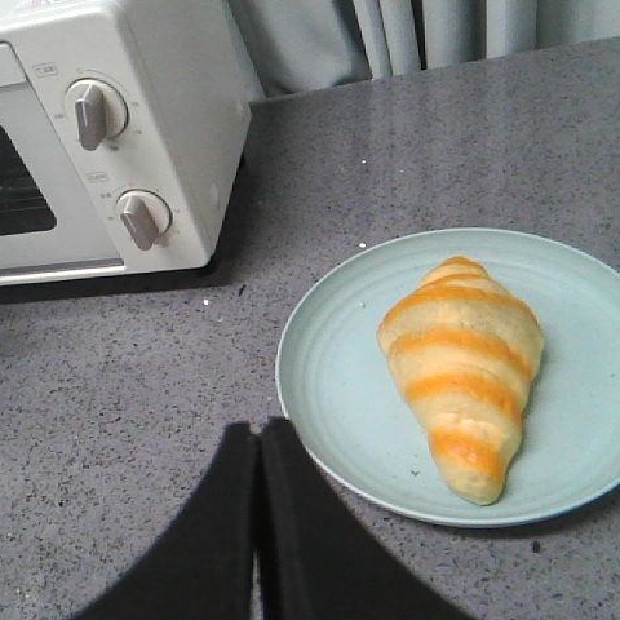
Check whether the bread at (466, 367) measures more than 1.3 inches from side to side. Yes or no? Yes
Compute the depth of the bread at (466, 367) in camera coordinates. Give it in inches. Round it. About 12 inches
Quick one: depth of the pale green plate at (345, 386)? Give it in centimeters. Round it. About 37 centimeters
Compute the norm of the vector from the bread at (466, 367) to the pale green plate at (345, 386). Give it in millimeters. About 79 millimeters
